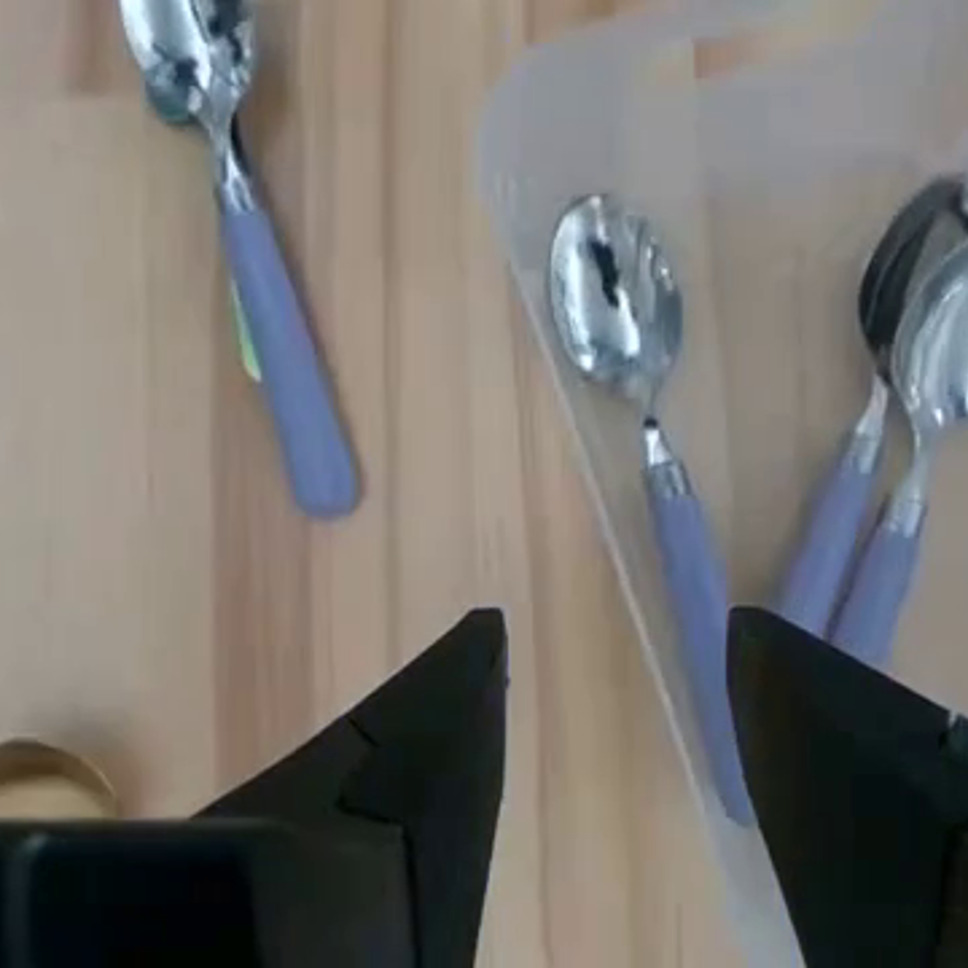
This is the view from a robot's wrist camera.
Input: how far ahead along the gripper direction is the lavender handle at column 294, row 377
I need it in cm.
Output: 13.7 cm
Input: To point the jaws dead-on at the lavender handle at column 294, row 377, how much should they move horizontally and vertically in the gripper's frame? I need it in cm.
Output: Left: 8.0 cm and up: 0.1 cm
